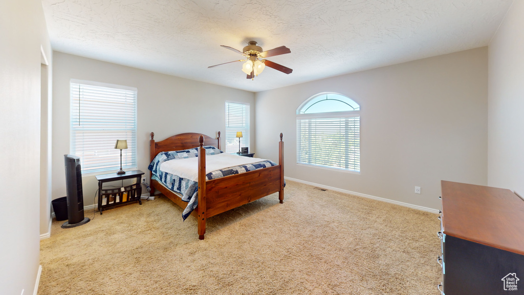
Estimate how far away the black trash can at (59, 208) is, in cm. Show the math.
Opposite edges: (58, 197), (60, 220)
True size ~ 33.2 cm
Apparent size = sqrt((60 - 58)**2 + (220 - 197)**2) = 23 px
Focal length ~ 190 px
Depth = focal length * true size / apparent size = 190 * 33.2 / 23 = 274.3 cm
